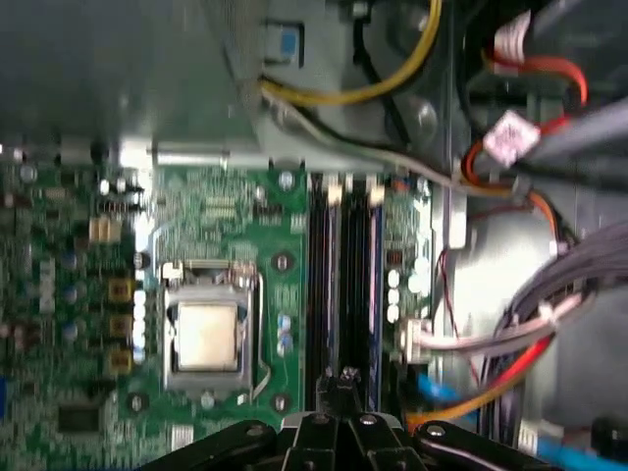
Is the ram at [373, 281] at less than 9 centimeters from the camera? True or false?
False.

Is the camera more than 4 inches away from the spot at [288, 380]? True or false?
True.

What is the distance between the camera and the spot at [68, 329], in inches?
Roughly 7.9 inches.

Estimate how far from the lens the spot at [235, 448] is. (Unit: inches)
Roughly 3.6 inches.

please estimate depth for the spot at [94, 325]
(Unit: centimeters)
Roughly 20.2 centimeters.

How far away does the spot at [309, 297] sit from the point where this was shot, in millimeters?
Roughly 205 millimeters.

